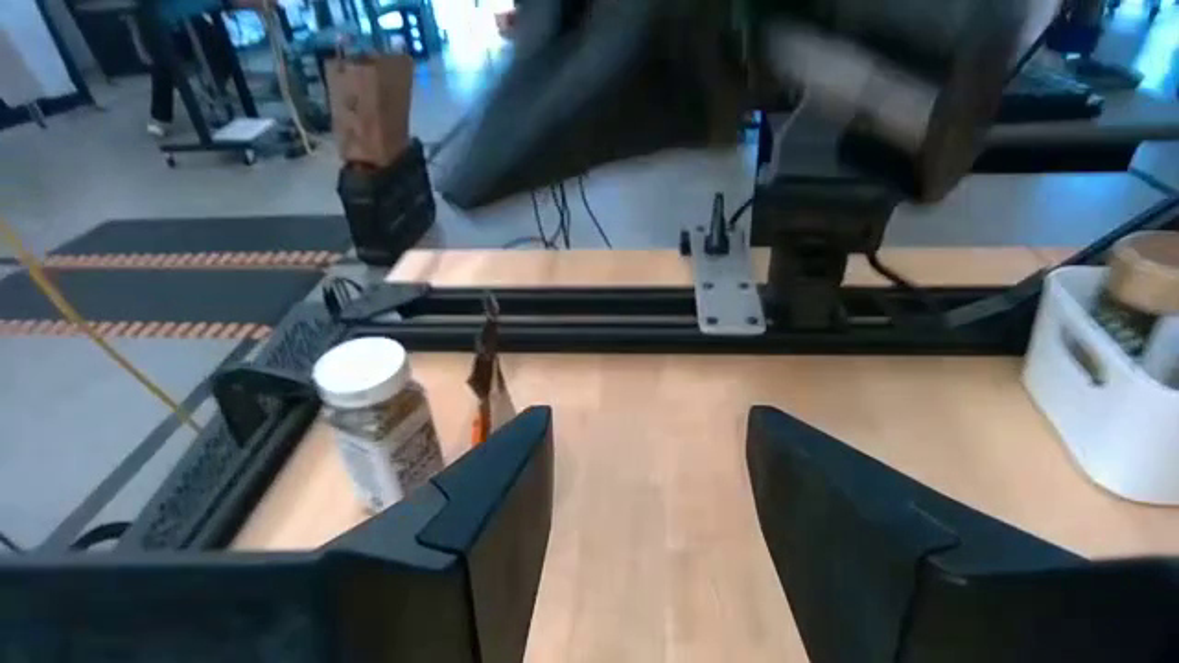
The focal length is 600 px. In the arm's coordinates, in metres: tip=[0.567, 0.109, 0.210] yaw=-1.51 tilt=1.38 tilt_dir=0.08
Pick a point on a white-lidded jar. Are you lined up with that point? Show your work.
White-lidded jar: at (371, 393)
Going straight down, the gripper lands: below the picture
Gap right in the picture ≈ -0.128 m
Gap up in the picture ≈ 0.153 m
Picture right, in the arm's axes = (cos(yaw), sin(yaw)) = (cos(-1.51), sin(-1.51)) = (0.061, -0.998)
Picture up, in the arm's axes = (-sin(yaw), cos(yaw)) = (0.998, 0.061)
Move = gap right × picture right + gap up × picture up = -0.128 × (0.061, -0.998) + 0.153 × (0.998, 0.061) = (0.145, 0.137) m
New position = tip + move = (0.567, 0.109) + (0.145, 0.137) = (0.712, 0.246) m
Length of the move = √(0.145² + 0.137²) = 0.199 m
Lined up (within 0.02 m)? 0.199 ≥ 0.02, so no
